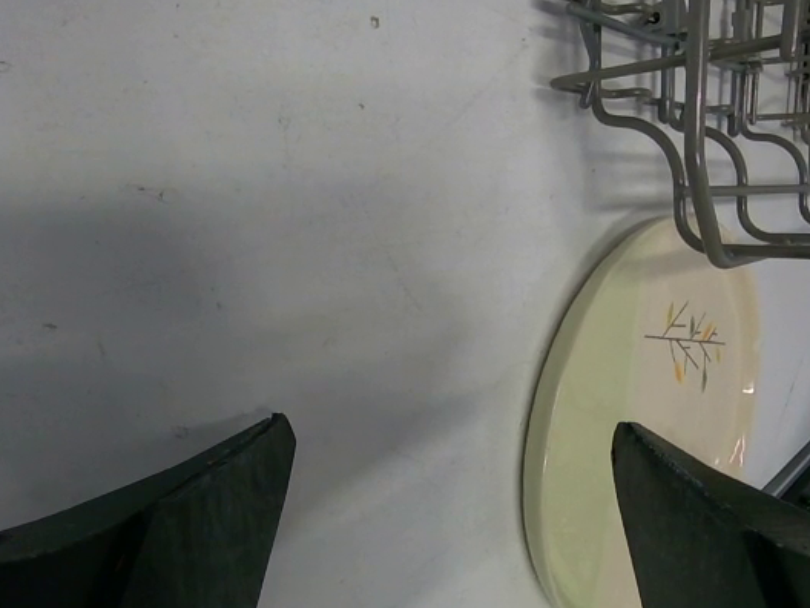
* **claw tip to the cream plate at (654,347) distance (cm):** 17.3
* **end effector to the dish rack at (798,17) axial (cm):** 7.4
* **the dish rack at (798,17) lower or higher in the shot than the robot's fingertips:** higher
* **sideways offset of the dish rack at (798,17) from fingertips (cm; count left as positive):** -8.3
